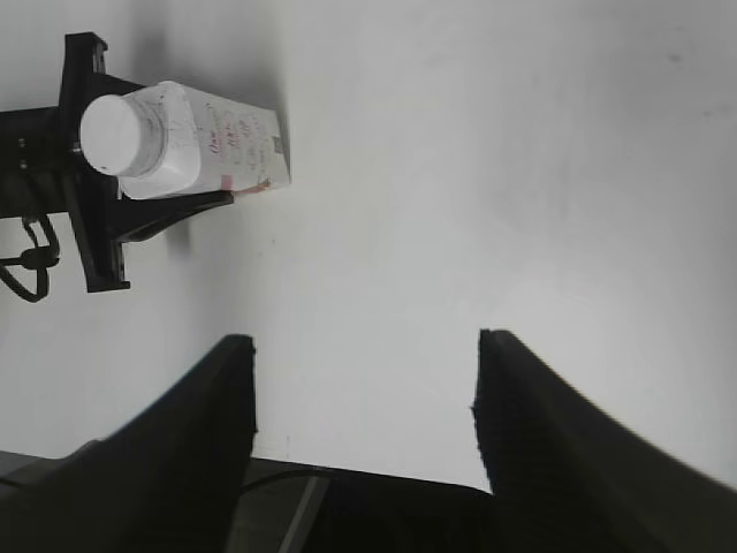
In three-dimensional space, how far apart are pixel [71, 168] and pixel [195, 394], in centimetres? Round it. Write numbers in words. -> Twenty-eight centimetres.
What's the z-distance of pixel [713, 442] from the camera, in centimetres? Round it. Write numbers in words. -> Thirty centimetres.
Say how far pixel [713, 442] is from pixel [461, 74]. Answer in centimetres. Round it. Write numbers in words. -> Twenty-four centimetres.
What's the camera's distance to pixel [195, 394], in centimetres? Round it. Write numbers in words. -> Nine centimetres.
